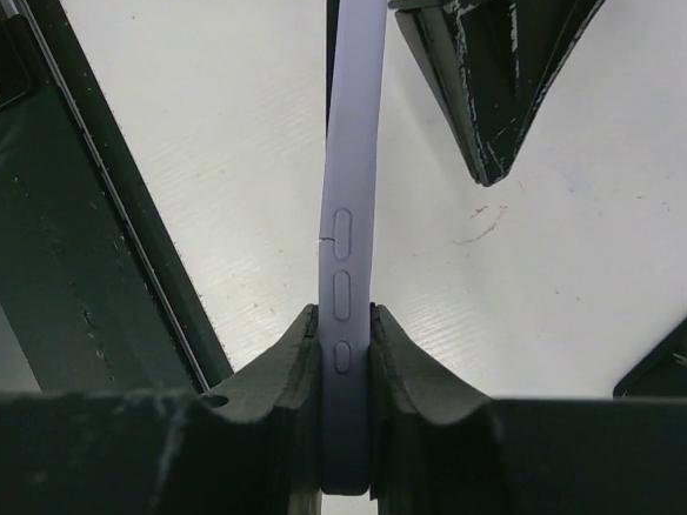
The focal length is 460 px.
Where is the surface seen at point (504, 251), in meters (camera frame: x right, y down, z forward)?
(0.123, -0.005, 0.347)

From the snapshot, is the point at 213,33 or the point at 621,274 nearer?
the point at 621,274

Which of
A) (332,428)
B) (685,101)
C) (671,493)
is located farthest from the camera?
(685,101)

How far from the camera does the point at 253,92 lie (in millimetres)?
362

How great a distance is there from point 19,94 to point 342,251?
0.400 m

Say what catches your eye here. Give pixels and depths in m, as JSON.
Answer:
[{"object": "lavender soft-plastic phone case", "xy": [352, 151], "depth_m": 0.109}]

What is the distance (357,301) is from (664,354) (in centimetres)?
32.9

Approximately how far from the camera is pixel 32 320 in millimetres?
393

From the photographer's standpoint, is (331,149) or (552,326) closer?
(331,149)

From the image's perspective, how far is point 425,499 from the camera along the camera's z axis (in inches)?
2.12

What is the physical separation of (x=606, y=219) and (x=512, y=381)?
0.142 m

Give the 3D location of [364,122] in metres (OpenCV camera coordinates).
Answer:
(0.005, -0.032, 0.110)

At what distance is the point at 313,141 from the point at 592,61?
8.54 inches

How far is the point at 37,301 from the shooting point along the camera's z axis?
39.1cm

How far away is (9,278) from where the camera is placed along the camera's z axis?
39.3 cm

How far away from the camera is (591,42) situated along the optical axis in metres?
0.334

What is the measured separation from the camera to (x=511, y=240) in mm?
346

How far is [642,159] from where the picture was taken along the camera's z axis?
0.334m
